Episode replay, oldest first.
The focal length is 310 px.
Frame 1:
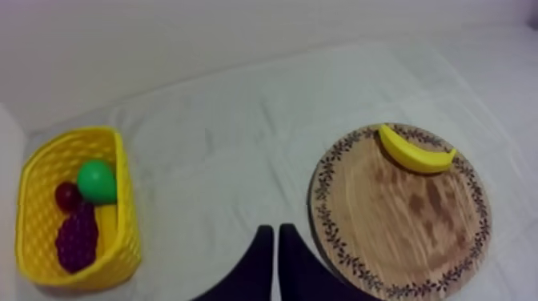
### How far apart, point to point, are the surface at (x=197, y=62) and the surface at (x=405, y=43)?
approximately 48.6 centimeters

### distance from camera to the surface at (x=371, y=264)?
approximately 38.7 centimeters

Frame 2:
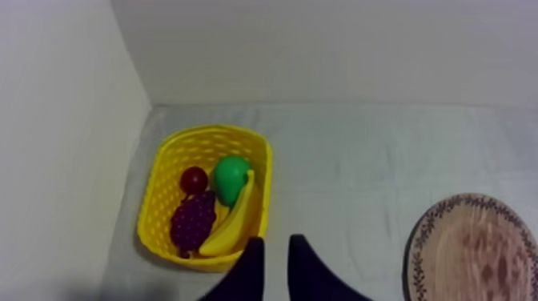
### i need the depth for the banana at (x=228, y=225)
approximately 47.2 centimeters

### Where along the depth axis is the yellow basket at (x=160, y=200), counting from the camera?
approximately 47.0 centimeters

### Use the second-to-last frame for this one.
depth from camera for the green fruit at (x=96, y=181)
approximately 40.9 centimeters

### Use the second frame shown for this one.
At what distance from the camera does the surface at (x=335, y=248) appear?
approximately 48.8 centimeters

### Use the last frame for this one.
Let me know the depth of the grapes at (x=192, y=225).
approximately 46.9 centimeters

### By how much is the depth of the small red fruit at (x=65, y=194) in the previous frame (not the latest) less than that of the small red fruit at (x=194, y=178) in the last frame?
11.6 centimeters

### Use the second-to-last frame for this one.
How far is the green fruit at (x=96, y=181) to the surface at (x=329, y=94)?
approximately 43.8 centimeters

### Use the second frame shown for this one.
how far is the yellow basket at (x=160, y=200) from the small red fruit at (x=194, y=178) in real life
approximately 7.9 centimeters

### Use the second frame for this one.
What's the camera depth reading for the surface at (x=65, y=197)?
approximately 40.0 centimeters

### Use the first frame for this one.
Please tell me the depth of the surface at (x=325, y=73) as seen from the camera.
approximately 61.4 centimeters

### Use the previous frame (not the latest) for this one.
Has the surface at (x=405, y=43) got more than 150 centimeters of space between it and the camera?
no

